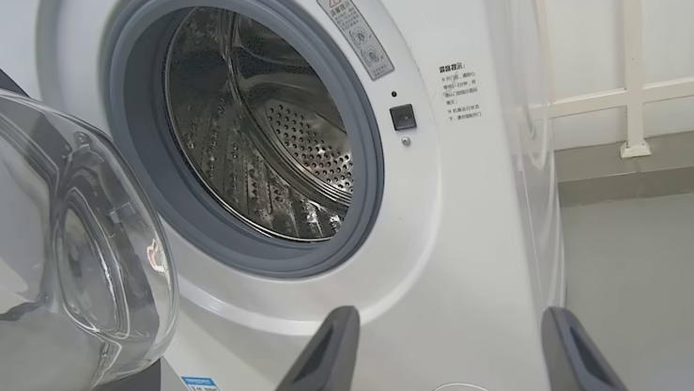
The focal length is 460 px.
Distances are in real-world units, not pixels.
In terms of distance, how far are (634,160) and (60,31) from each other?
1043 mm

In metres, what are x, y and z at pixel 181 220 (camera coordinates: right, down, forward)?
(-0.185, 0.030, 0.567)

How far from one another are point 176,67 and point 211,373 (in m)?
0.414

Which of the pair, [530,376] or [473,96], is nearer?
[473,96]

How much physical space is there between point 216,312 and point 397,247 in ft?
0.877

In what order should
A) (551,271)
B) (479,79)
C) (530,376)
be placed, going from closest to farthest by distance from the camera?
(479,79), (530,376), (551,271)

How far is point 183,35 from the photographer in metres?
0.589

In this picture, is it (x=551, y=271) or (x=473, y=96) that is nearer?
(x=473, y=96)

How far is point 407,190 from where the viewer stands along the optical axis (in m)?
0.444

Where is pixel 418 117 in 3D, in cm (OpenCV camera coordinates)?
(6.3, -6.8, 40.6)

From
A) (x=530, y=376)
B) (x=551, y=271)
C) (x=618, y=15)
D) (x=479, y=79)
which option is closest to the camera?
(x=479, y=79)

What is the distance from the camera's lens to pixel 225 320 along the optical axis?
1.979ft

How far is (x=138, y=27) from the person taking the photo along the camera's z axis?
18.88 inches

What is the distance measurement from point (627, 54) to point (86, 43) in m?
0.944

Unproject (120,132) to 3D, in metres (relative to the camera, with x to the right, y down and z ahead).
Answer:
(-0.237, -0.064, 0.546)

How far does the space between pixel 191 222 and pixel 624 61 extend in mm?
928

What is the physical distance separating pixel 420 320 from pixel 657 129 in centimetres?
94.8

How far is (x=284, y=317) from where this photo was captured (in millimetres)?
584

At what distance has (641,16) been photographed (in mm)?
917

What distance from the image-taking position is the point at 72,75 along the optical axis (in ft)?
1.794

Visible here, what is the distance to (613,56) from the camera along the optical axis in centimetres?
95.9

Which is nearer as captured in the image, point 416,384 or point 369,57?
point 369,57

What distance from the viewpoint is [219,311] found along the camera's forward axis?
1.983 feet
